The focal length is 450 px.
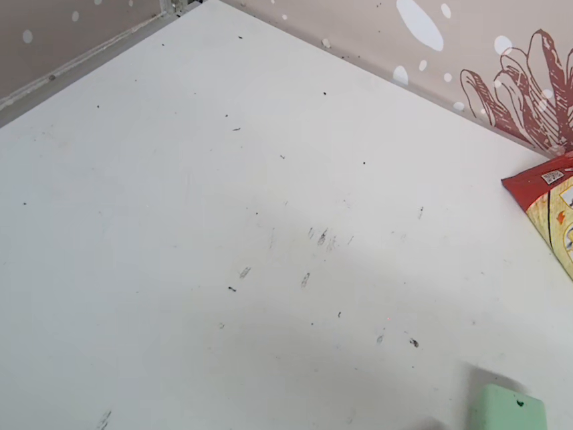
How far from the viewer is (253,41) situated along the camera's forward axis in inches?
19.11

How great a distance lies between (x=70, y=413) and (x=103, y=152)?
17.7cm

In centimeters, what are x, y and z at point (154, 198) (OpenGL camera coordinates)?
(-8.7, 1.0, -34.8)

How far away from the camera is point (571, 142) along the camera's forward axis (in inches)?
17.60

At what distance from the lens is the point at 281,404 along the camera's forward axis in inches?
10.44

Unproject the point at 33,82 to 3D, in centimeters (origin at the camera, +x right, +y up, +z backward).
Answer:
(-22.3, 11.4, -48.2)

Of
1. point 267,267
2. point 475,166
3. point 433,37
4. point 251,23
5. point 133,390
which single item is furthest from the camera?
point 251,23

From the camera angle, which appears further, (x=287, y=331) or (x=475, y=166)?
(x=475, y=166)

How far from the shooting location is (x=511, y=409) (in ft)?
0.79

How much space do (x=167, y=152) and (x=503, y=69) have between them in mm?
339

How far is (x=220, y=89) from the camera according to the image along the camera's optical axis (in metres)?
0.43

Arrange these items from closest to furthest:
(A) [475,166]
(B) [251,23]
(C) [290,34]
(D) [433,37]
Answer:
(A) [475,166]
(D) [433,37]
(B) [251,23]
(C) [290,34]

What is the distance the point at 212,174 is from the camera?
36.8 cm

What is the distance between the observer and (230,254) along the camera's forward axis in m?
0.33

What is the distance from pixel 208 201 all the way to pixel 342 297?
0.390 feet

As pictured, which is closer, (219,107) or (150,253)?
(150,253)

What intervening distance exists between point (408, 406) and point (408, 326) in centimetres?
5.1

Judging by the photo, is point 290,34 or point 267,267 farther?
point 290,34

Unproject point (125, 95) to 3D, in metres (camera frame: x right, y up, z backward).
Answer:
(-0.125, 0.091, -0.411)

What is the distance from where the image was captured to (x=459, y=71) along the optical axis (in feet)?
1.54

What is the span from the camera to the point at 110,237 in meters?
0.33

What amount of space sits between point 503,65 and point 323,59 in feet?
0.63

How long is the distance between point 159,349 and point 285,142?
18.7 cm
